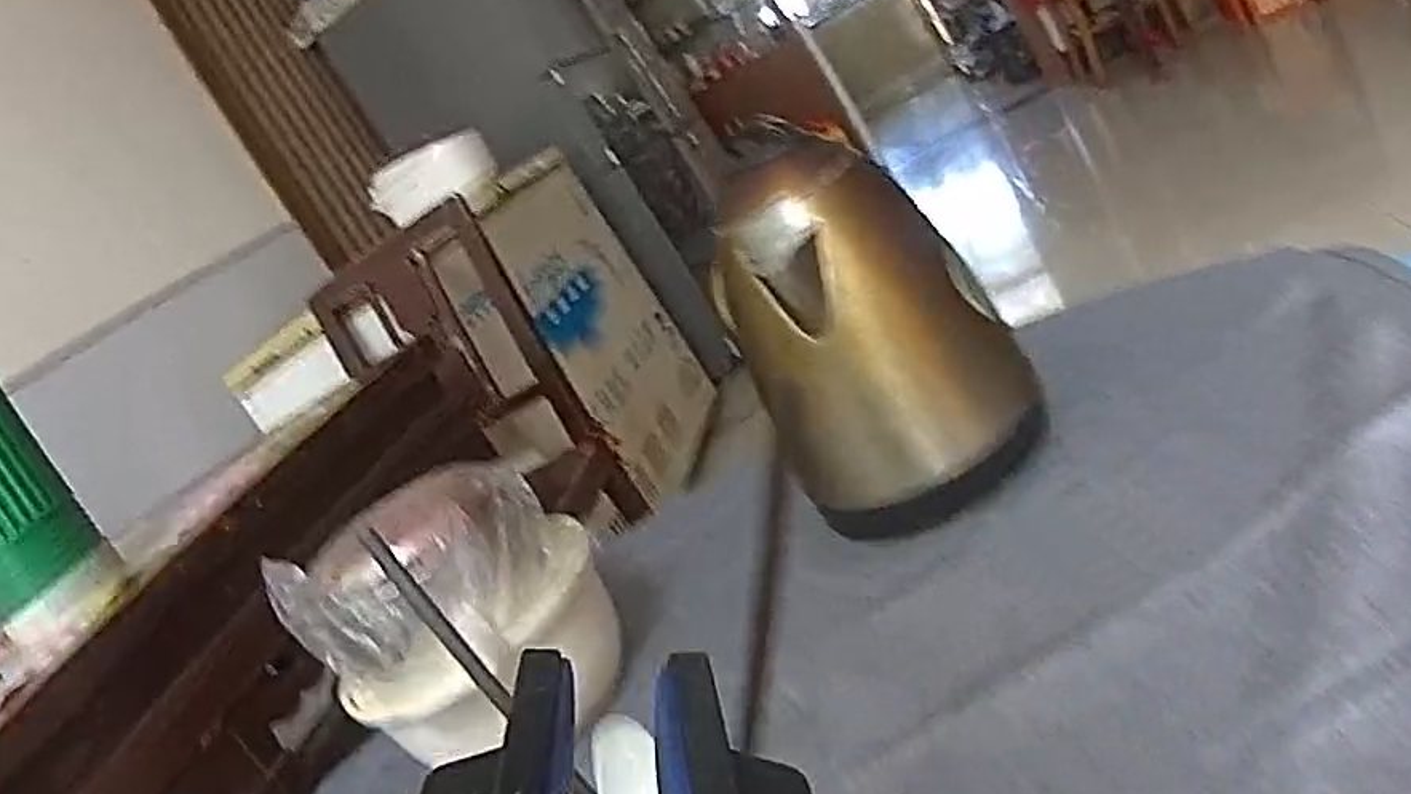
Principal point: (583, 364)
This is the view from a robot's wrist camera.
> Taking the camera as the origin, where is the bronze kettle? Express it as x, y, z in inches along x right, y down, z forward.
(6.2, -0.5, 19.6)
